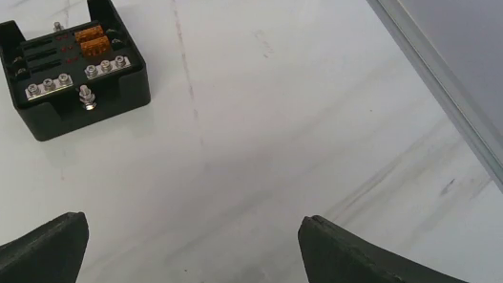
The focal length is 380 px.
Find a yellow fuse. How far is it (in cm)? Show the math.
Pixel: (93, 48)
Edge pixels: (82, 51), (109, 42)
Apparent span = √((109 - 82)² + (51 - 42)²) = 28 px
Physical span ≈ 1.9 cm
Distance from the camera = focal length · physical span / apparent span = 380 · 1.9 / 28 = 25.8 cm
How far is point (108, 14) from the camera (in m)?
0.28
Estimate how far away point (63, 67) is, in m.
0.25
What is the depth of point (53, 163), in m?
0.24
